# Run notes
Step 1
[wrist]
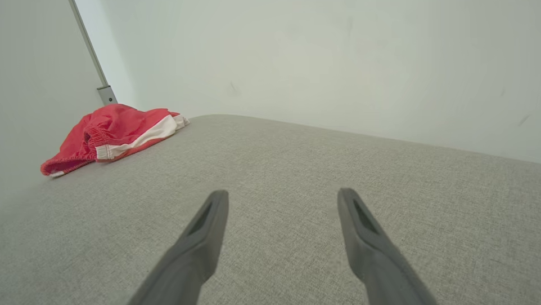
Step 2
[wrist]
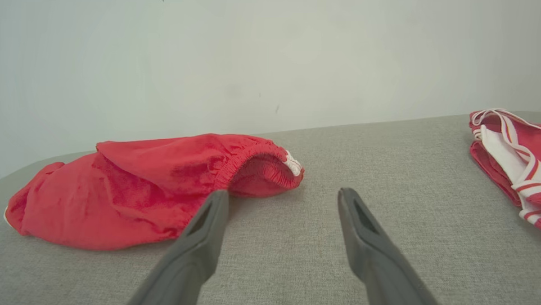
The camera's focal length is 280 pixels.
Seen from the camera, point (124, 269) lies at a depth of 0.242 metres.
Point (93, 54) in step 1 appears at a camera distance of 0.981 metres.
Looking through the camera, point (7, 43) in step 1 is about 0.822 metres away.
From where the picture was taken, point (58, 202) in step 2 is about 0.292 metres away.
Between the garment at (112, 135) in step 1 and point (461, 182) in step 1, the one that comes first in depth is point (461, 182) in step 1.
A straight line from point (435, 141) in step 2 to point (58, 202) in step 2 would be 0.441 metres long.
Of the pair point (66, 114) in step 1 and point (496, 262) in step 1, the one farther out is point (66, 114) in step 1.
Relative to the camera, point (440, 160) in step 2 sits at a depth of 0.296 metres.
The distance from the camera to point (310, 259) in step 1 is 0.171 metres.
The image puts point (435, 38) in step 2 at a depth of 0.520 metres.
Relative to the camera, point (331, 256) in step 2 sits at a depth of 0.209 metres.
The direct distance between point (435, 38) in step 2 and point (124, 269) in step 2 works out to 0.614 metres.
